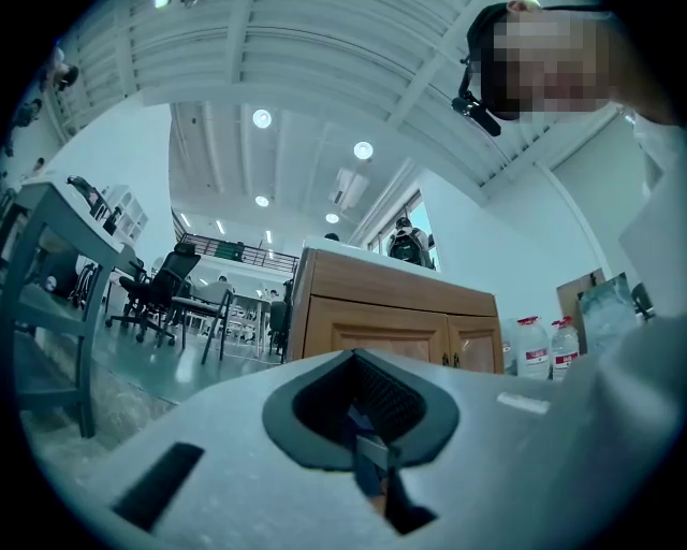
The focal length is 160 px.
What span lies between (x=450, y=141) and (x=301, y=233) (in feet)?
21.952

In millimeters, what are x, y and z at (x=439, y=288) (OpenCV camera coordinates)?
(198, 34, 322)

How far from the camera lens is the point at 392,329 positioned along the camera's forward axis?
0.811ft

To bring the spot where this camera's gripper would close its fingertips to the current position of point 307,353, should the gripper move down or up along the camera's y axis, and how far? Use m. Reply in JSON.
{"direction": "down", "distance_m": 0.050}

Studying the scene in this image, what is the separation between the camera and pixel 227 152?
4.645 m

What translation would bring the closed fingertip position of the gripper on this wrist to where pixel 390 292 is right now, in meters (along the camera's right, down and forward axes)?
(0.064, -0.020, 0.158)

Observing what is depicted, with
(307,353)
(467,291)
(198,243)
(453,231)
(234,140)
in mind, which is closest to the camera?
(307,353)

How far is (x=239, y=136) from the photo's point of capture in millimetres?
4201

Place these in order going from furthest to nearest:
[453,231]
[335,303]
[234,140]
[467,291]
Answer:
[234,140]
[453,231]
[467,291]
[335,303]

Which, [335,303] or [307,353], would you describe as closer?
[307,353]

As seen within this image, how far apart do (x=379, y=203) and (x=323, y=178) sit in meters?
2.403

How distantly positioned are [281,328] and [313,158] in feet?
18.567

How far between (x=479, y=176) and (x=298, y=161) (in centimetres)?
565.9

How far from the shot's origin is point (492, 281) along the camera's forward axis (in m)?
1.971

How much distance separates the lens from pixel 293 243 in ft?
23.509

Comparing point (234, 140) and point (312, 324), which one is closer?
point (312, 324)

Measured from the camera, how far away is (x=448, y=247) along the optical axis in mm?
2890

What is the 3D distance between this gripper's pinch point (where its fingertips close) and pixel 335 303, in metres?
0.119

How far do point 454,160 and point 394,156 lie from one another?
10.337 feet

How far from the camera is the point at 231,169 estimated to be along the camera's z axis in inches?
212.50

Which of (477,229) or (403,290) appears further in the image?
(477,229)

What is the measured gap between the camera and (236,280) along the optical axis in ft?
19.976

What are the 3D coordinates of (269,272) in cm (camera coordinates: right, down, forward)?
(-318.0, -2.3, 622.2)

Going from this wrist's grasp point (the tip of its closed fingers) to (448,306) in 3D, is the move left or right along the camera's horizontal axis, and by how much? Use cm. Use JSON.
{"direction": "right", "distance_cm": 20.9}

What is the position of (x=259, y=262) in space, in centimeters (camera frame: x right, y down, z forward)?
(-386.3, -44.7, 652.4)

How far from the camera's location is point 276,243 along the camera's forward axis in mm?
7179

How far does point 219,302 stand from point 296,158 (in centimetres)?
578.2
